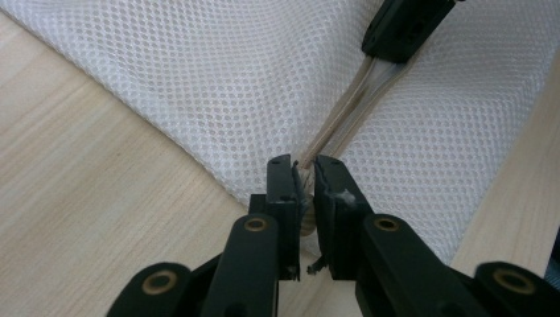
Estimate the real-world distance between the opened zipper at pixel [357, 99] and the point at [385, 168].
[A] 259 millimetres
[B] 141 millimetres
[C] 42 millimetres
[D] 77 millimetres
C
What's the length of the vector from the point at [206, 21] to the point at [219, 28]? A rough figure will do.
8 millimetres
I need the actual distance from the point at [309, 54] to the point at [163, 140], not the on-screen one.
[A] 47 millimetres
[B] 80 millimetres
B
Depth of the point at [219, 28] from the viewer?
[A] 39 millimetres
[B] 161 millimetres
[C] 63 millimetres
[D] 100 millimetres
B
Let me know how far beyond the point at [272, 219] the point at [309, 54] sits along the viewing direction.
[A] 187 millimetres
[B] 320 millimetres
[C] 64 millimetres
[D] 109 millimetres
C
